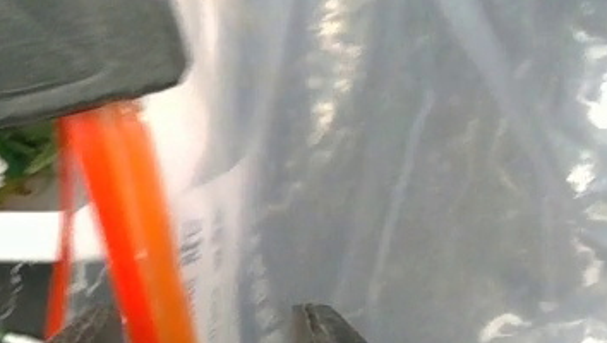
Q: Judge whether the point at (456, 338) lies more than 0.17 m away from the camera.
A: Yes
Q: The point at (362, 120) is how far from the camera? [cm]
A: 36.8 cm
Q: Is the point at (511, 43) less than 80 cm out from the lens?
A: Yes
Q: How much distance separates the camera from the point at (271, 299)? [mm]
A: 358 mm
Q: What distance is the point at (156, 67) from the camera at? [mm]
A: 116 mm
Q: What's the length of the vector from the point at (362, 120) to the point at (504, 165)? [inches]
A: 2.7 in
